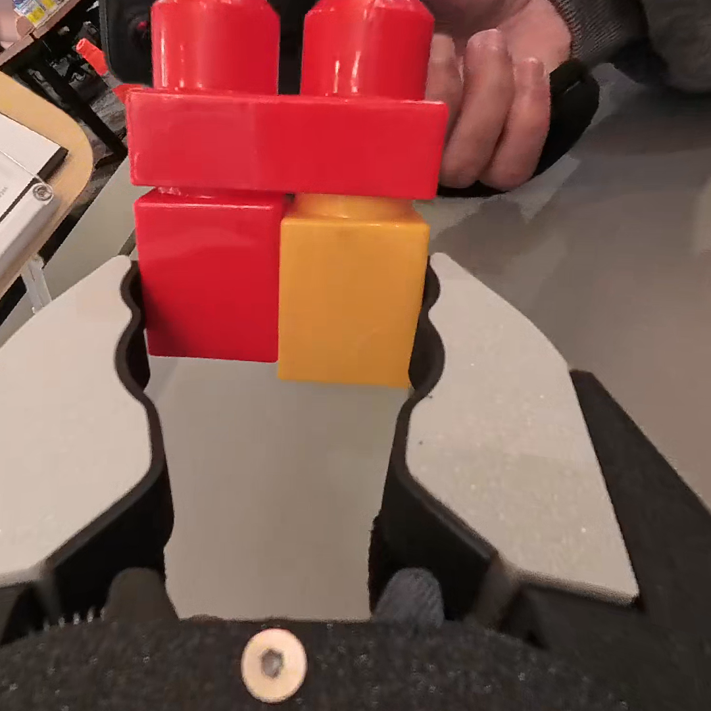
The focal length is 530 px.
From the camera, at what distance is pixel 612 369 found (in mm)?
236

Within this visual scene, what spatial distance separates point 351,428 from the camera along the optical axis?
0.900 feet

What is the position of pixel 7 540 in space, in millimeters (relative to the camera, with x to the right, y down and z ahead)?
(-42, 22, 61)

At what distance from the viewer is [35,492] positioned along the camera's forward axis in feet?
0.217

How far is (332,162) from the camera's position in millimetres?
103

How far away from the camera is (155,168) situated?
99mm

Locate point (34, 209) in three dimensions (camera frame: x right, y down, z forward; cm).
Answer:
(-20.7, -9.4, 30.7)

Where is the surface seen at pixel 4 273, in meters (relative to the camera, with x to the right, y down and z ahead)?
(-0.227, -0.053, 0.309)

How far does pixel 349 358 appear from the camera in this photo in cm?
12.3

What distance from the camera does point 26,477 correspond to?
6.8 cm

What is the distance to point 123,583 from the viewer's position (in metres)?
0.059

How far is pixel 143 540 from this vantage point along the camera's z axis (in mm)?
72
